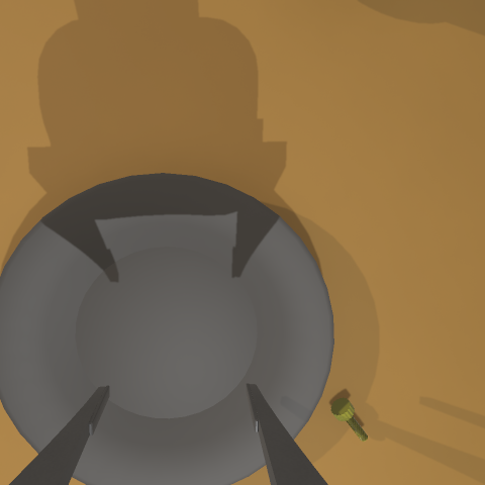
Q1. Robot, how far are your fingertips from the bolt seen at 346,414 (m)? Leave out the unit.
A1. 0.134

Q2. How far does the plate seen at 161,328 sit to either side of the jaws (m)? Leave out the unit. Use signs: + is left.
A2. 0.015

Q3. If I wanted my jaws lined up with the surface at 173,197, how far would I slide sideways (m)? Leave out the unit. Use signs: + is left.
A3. 0.005

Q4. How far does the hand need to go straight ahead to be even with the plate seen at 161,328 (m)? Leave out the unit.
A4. 0.064

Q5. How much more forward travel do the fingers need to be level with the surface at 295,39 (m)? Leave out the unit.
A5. 0.071

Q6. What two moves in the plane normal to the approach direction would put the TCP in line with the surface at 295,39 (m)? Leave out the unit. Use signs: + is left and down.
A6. [-0.068, -0.180]

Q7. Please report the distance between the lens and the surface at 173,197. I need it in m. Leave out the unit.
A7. 0.195

